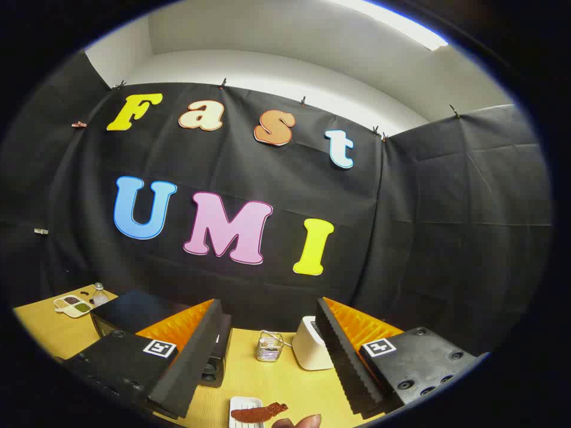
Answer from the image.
the spot at (333, 203) depth value:
0.899 meters
the spot at (148, 268) distance from viewpoint:
0.678 meters
distance camera to the spot at (339, 174):
0.933 meters
less depth (the spot at (238, 179) vs the spot at (316, 358)):
the spot at (316, 358)
estimated depth of the spot at (188, 144):
0.784 meters
3D distance between the spot at (316, 358) and the spot at (238, 179):
0.810 meters
the spot at (350, 152) z distance from camera:
0.972 meters
